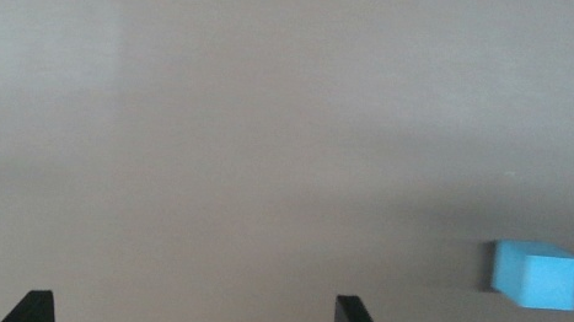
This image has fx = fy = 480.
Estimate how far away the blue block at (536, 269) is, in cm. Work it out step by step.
Actual size ~ 7.3 cm
Edges: (531, 307), (540, 244)
Size in pixels = sqrt((540 - 531)**2 + (307 - 244)**2) = 64 px
Distance from the camera = focal length * actual size / size in pixels = 480 * 7.3 / 64 = 54.8 cm
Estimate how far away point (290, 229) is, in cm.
57.7
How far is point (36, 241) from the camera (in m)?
0.58
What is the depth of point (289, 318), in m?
0.59
